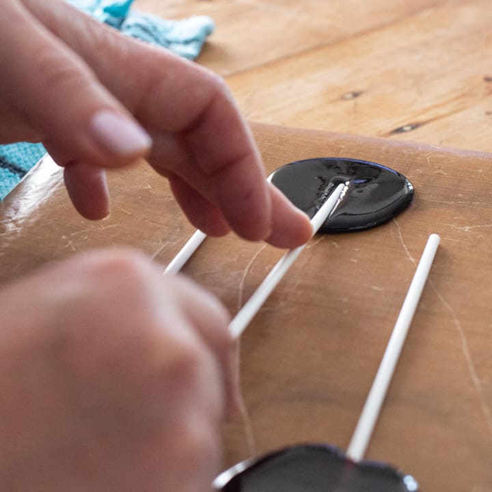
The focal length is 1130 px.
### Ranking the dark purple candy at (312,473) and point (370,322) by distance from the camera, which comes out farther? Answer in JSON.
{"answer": "point (370,322)"}

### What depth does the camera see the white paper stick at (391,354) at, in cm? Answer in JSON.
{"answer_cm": 32.2}

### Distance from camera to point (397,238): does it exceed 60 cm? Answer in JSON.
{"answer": false}

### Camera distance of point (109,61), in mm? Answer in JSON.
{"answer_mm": 348}

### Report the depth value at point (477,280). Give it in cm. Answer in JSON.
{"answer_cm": 35.3}

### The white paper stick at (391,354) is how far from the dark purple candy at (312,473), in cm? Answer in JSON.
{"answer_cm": 5.0}

